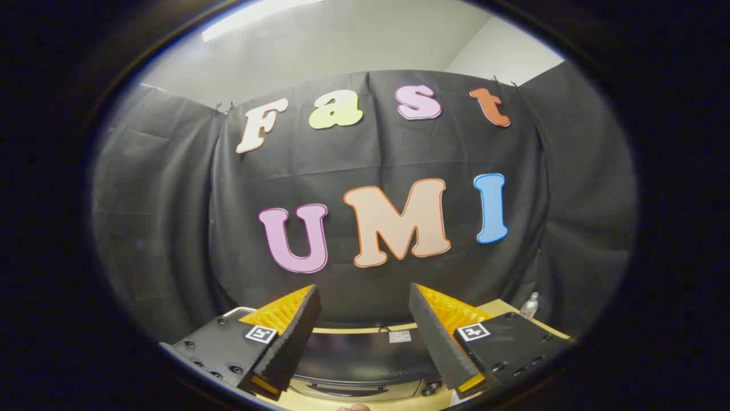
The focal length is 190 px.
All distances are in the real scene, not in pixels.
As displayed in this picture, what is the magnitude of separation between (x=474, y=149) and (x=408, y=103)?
35.9 centimetres

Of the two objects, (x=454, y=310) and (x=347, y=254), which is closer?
(x=454, y=310)

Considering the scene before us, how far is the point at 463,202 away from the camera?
641mm

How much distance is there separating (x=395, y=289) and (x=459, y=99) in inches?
39.29

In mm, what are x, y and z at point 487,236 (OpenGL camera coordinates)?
(479, -109, -640)

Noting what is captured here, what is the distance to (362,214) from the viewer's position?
2.102 feet

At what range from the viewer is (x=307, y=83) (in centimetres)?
67.2

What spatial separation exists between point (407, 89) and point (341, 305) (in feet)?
3.60

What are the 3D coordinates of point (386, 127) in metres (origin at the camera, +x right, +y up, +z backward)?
(0.070, 0.383, -0.654)

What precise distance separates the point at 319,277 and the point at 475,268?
62.1cm

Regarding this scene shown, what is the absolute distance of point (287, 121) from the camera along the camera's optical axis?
0.67 metres

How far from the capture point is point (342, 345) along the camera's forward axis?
452 millimetres

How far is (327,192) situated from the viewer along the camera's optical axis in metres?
0.65

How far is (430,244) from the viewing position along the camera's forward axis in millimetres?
639

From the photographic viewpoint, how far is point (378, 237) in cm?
64.4

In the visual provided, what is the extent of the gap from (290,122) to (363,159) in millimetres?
394

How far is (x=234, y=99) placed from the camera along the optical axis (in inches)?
28.13

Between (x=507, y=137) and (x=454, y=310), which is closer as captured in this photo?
(x=454, y=310)

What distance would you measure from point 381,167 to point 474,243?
0.49 metres

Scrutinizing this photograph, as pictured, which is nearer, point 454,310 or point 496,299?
point 454,310

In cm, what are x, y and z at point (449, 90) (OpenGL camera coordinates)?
(38.8, 67.9, -65.0)
